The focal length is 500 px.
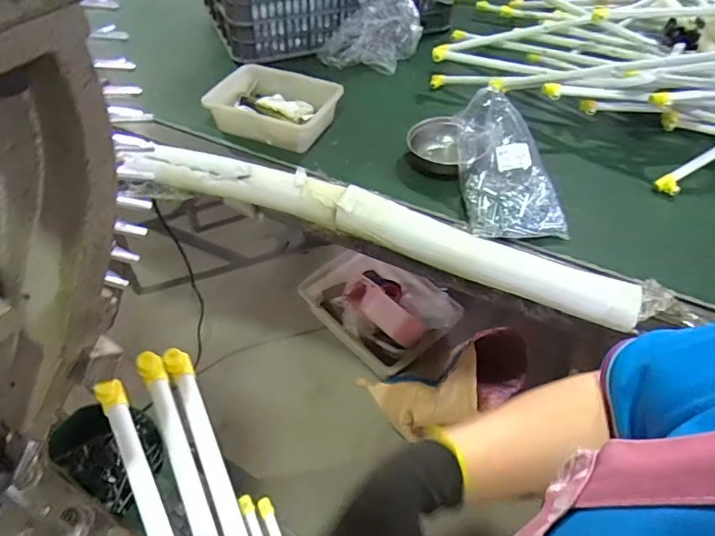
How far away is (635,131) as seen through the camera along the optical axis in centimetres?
111.7

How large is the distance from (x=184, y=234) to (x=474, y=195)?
1.512 m

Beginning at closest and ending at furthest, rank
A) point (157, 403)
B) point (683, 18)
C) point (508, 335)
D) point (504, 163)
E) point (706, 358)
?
point (706, 358)
point (157, 403)
point (504, 163)
point (683, 18)
point (508, 335)

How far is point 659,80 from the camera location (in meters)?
0.992

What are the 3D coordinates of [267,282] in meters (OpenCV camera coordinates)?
(-0.392, 0.063, 2.173)

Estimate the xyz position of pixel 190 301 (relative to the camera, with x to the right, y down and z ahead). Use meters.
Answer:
(-0.617, 0.122, 1.835)

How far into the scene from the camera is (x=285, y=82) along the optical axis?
3.407ft

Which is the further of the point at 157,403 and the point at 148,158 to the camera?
the point at 148,158

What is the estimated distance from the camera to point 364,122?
3.685 feet

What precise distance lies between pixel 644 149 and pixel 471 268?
1.797 feet

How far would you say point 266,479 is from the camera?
1.407 m

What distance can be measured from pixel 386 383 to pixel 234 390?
478 millimetres

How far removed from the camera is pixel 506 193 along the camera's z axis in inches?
33.15

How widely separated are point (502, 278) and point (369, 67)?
702mm

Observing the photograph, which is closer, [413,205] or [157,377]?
[157,377]

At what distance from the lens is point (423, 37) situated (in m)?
1.328

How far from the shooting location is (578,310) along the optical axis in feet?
2.482

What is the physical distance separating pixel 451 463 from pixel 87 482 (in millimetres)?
453

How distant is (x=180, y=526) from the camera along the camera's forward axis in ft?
1.232

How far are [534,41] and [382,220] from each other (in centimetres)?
71.5

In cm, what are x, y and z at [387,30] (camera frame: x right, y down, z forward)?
(7.4, -58.3, 122.6)

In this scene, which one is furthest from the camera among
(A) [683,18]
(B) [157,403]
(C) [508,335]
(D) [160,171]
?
(C) [508,335]

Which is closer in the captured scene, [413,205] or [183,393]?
[183,393]
